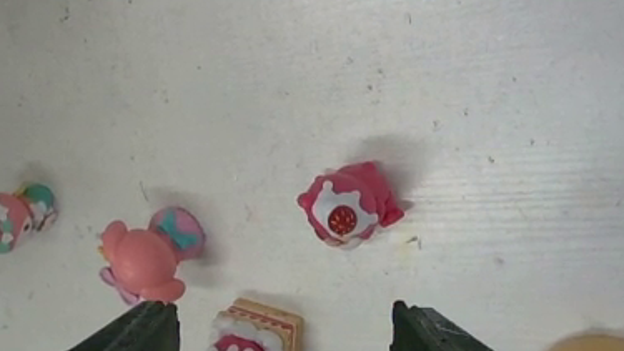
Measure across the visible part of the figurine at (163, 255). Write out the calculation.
Real size ≈ 6.0 cm
Edge pixels: (107, 260), (200, 252)
Size in pixels = sqrt((200 - 107)^2 + (260 - 252)^2) = 93 px
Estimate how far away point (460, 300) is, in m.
0.349
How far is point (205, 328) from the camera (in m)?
0.438
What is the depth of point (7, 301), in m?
0.527
